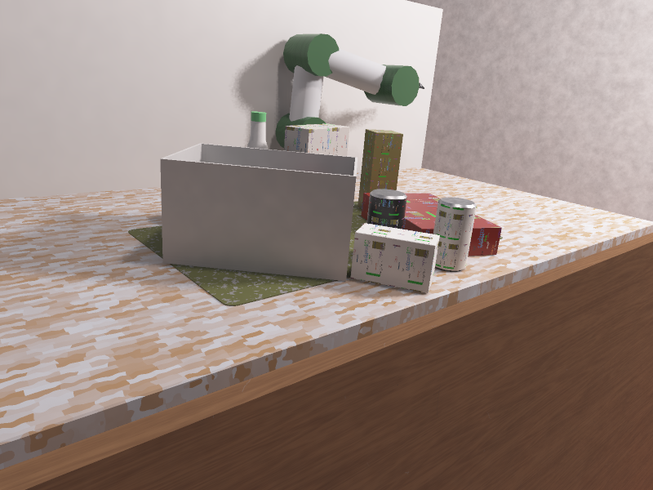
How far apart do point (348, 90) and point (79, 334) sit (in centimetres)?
127.5

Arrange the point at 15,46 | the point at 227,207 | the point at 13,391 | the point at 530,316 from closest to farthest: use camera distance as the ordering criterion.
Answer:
1. the point at 13,391
2. the point at 530,316
3. the point at 227,207
4. the point at 15,46

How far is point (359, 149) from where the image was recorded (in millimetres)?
1767

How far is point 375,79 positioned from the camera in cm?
141.5

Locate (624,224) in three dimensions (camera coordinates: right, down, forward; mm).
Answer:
(791, -53, 1343)

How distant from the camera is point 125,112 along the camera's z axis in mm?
1227

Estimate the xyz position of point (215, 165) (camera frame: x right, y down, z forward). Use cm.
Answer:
(-16.8, -12.1, 77.0)

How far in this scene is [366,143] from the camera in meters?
1.226

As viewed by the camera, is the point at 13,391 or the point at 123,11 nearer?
the point at 13,391

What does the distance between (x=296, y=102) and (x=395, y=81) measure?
10.98 inches

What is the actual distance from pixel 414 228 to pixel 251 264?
0.326 m

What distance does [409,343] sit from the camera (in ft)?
1.337

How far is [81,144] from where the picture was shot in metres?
1.185

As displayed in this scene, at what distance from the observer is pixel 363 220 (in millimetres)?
1178

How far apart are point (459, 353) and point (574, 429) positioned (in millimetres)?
430

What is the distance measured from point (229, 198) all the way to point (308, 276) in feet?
0.571

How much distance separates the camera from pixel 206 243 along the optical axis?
2.660 ft

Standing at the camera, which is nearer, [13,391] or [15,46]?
[13,391]

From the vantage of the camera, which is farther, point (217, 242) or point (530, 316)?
point (217, 242)

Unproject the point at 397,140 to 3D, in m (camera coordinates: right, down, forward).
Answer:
(0.166, -0.245, 1.192)

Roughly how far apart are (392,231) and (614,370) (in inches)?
16.53

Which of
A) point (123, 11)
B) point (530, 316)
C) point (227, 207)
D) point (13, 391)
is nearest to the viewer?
point (13, 391)

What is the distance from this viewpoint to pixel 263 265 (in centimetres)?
81.6
